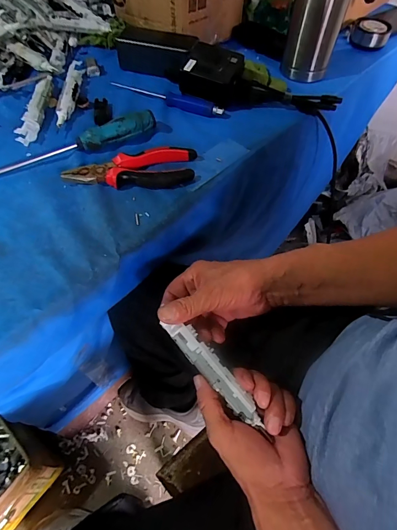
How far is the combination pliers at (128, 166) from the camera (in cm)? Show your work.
Edge pixels: (61, 173), (194, 173)
Physical span parallel to the image plane ≈ 16.9 cm
Span in pixels = 194 - 61 = 133 px
Focal length ≈ 330 px
Depth = focal length * physical span / span in pixels = 330 * 16.9 / 133 = 41.9 cm
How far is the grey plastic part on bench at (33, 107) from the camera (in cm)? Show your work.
Edge pixels: (52, 77), (21, 143)
Physical span parallel to the image plane ≈ 10.8 cm
Span in pixels = sqrt((52 - 21)^2 + (143 - 77)^2) = 73 px
Depth = focal length * physical span / span in pixels = 330 * 10.8 / 73 = 48.8 cm
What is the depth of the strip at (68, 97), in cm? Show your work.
Edge pixels: (78, 61), (59, 126)
Physical span parallel to the image plane ≈ 10.5 cm
Span in pixels = sqrt((78 - 59)^2 + (126 - 61)^2) = 68 px
Depth = focal length * physical span / span in pixels = 330 * 10.5 / 68 = 51.0 cm
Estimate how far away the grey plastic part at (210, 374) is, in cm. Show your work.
Edge pixels: (174, 324), (264, 429)
Physical span parallel to the image plane ≈ 13.8 cm
Span in pixels = sqrt((264 - 174)^2 + (429 - 324)^2) = 138 px
Depth = focal length * physical span / span in pixels = 330 * 13.8 / 138 = 33.0 cm
